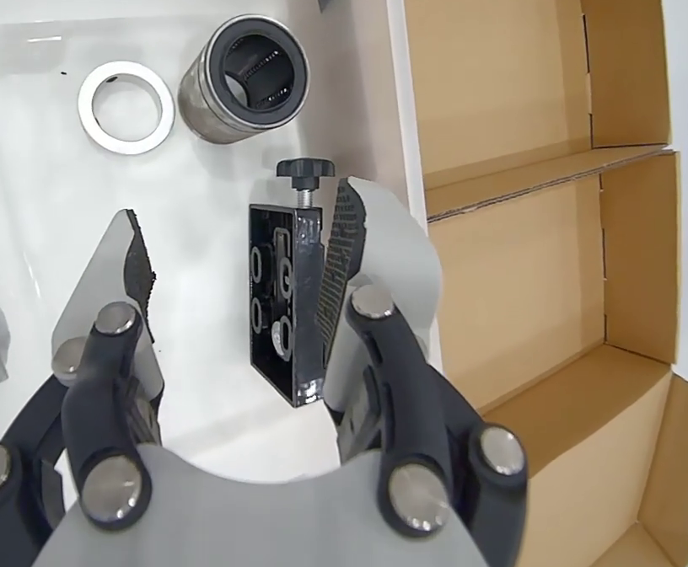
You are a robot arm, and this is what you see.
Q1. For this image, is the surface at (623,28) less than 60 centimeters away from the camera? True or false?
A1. true

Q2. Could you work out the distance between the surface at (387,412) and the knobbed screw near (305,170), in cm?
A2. roughly 16.5 centimeters

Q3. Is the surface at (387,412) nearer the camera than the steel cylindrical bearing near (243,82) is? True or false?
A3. true

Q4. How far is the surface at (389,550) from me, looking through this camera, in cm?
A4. Estimated at 6.1 centimeters.

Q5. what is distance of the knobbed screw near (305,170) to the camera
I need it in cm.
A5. 21.8 centimeters.

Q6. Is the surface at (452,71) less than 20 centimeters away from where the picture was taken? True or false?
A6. false

